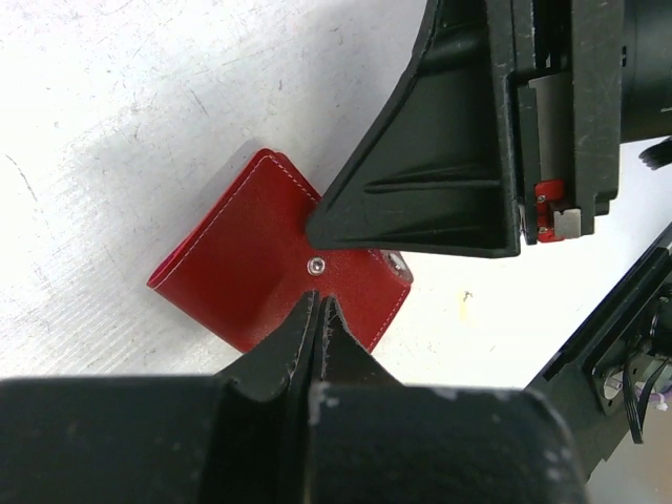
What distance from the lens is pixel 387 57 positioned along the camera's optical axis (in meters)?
0.200

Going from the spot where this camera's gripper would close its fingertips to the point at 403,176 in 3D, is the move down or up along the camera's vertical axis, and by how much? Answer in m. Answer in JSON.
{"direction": "up", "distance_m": 0.045}

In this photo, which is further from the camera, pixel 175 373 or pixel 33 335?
pixel 175 373

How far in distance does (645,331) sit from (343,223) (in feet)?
1.121

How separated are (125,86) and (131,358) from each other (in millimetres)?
107

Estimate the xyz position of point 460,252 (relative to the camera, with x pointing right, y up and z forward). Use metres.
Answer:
(0.042, 0.001, 0.138)

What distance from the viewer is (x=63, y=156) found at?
0.481ft

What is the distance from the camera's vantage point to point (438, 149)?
0.440 feet

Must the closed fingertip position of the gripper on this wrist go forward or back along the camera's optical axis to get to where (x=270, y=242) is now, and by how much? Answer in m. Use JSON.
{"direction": "forward", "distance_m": 0.025}

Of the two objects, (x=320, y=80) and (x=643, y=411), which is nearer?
(x=320, y=80)

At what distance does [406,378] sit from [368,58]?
0.177 metres

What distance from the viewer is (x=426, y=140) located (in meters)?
0.134

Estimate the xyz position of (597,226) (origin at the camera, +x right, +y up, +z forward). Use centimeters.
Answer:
(20.0, 2.3, 30.9)

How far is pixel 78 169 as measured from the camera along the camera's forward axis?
149 millimetres

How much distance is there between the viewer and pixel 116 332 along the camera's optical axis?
166mm

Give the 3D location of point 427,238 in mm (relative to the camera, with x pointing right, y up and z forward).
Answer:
(33, 6, 147)

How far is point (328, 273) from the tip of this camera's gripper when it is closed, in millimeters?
40

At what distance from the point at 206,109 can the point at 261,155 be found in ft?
0.096

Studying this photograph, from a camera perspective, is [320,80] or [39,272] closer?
[39,272]

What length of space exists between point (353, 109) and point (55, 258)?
0.140 m

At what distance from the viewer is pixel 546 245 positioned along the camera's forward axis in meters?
0.285

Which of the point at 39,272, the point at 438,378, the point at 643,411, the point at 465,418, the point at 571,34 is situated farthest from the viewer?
the point at 643,411

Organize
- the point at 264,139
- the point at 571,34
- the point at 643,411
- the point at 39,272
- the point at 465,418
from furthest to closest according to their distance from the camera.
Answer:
the point at 643,411, the point at 264,139, the point at 39,272, the point at 571,34, the point at 465,418

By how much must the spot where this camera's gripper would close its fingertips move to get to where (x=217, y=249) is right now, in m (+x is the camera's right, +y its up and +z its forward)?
(-0.041, 0.020, 0.015)

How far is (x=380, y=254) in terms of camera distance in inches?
7.89

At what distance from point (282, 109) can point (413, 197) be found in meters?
0.076

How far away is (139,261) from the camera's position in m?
0.165
